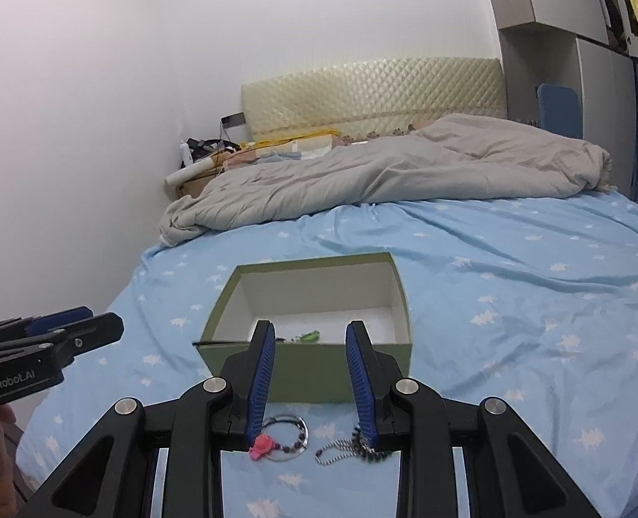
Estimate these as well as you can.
What's the camera depth reading for point (480, 44) (mm)? Reply in plain English.
The depth is 1406 millimeters.
What's the camera depth reading for point (267, 259) (mm)? Reply in plain English.
The depth is 683 millimeters.
What's the camera depth reading for point (490, 248) (mm)? Reply in plain English.
The depth is 549 millimeters.
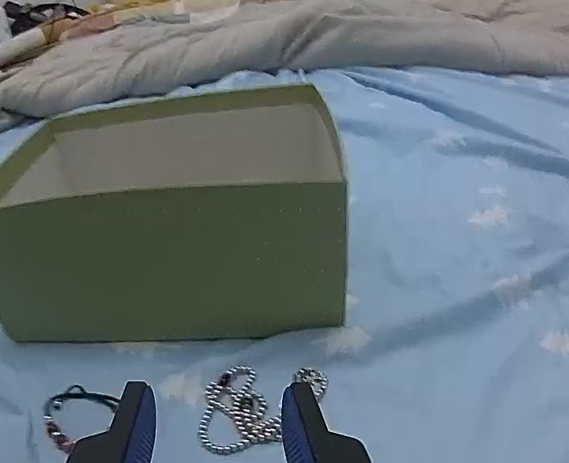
What's the camera depth reading for point (50, 451) (mm)? Reply in plain English.
The depth is 231 millimeters.
What's the camera depth reading for point (451, 233) (mm)? Reply in plain English.
The depth is 382 millimeters.
What's the camera depth reading for point (489, 399) (mm)? Reply in plain English.
The depth is 244 millimeters.
